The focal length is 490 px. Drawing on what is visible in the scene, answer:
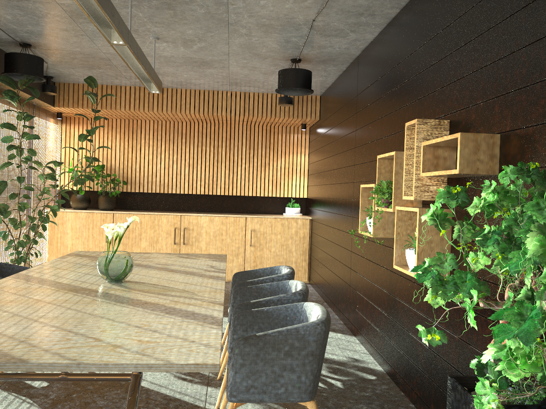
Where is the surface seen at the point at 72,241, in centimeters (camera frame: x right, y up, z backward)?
(-370, -68, -911)

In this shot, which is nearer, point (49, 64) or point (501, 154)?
point (501, 154)

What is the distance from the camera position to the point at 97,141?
970 cm

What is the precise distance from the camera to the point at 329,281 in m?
7.58

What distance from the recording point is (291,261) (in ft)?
31.1

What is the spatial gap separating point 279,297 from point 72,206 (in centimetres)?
662

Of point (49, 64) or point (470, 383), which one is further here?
point (49, 64)

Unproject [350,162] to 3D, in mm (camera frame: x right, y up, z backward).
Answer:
(1018, 553, -6495)

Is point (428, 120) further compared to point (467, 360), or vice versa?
point (428, 120)

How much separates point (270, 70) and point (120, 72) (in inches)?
92.5

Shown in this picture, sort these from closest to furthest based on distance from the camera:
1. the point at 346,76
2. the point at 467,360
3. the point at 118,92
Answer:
the point at 467,360 < the point at 346,76 < the point at 118,92

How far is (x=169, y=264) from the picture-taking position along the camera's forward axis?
5.10 meters

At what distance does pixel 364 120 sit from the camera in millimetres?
5869

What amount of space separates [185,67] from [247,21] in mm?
2234

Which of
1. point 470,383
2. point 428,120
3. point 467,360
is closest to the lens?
point 470,383

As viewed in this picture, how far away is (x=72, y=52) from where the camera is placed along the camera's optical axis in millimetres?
6596

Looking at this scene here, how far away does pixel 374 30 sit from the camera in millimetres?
5308

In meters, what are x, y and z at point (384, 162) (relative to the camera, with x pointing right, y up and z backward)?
(1.01, 0.38, -4.46)

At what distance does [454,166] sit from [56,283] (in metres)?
3.16

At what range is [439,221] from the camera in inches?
88.1

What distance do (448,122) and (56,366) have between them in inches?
115

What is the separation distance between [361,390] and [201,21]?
3.97 metres

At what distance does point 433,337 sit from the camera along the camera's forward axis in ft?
6.59
